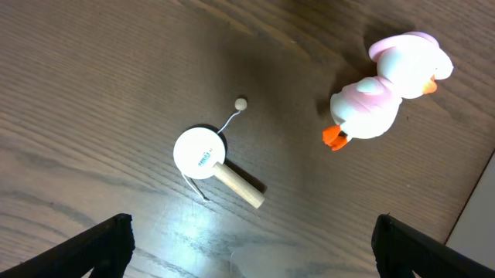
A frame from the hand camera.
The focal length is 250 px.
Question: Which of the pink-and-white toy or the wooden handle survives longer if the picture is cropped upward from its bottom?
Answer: the pink-and-white toy

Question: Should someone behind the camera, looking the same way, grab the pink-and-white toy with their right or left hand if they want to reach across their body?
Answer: left

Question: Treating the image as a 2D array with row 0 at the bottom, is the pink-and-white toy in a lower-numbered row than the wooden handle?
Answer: no

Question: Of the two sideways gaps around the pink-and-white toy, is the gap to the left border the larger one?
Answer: yes

